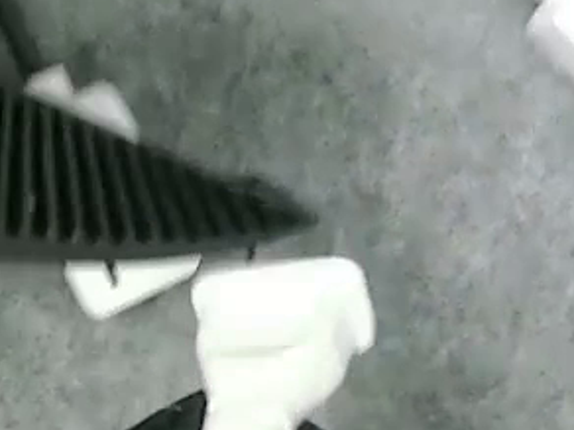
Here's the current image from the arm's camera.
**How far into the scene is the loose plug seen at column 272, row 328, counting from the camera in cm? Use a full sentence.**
From the viewpoint of this photo, the loose plug seen at column 272, row 328 is 12.6 cm away.

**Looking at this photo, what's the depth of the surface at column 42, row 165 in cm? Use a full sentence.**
The distance from the camera to the surface at column 42, row 165 is 12.9 cm.

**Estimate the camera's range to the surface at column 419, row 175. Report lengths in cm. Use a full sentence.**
The surface at column 419, row 175 appears at a camera distance of 26.4 cm.

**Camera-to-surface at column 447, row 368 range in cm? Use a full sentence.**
By my estimate, the surface at column 447, row 368 is 26.6 cm from the camera.

